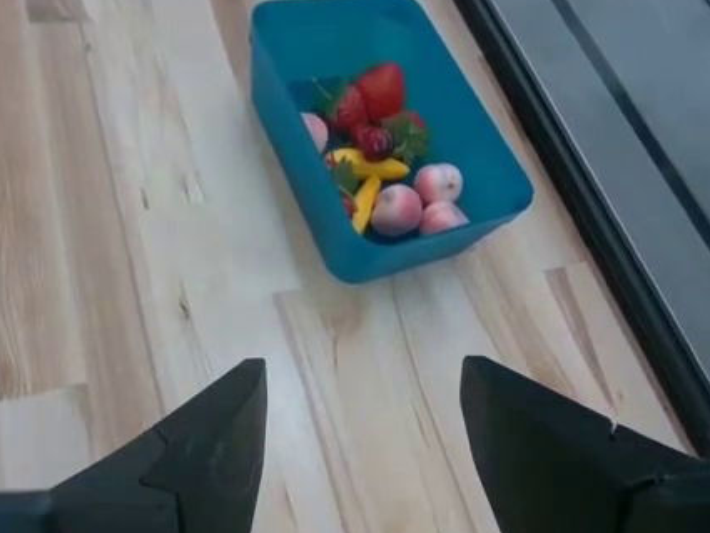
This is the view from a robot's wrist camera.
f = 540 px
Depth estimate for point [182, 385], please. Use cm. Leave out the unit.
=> 28.9
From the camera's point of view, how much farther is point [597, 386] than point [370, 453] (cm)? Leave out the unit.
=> 6.6
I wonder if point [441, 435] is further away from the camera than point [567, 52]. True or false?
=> false
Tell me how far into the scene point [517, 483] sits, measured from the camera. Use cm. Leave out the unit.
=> 8.3
